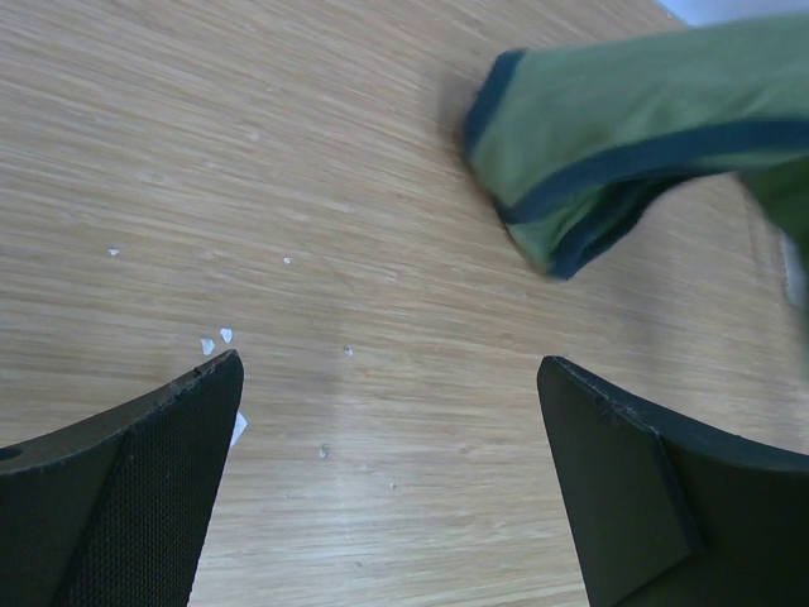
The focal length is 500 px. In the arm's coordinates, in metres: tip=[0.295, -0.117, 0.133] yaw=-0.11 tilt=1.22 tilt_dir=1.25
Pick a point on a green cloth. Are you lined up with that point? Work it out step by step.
Green cloth: pixel (579, 133)
Where the gripper would land if lowered straight down: (277, 402)
Offset right in the image ≈ 0.138 m
Offset up in the image ≈ 0.151 m
Image right, in the arm's axes = (cos(yaw), sin(yaw)) = (cos(-0.11), sin(-0.11)) = (0.994, -0.110)
Image up, in the arm's axes = (-sin(yaw), cos(yaw)) = (0.110, 0.994)
Move = offset right * image right + offset up * image up = 0.138 * (0.994, -0.110) + 0.151 * (0.110, 0.994) = (0.154, 0.135) m
New position = tip + move = (0.295, -0.117) + (0.154, 0.135) = (0.449, 0.018) m
Distance to move = sqrt(0.154^2 + 0.135^2) = 0.205 m
Lined up (within 0.02 m)? 0.205 >= 0.02, so no
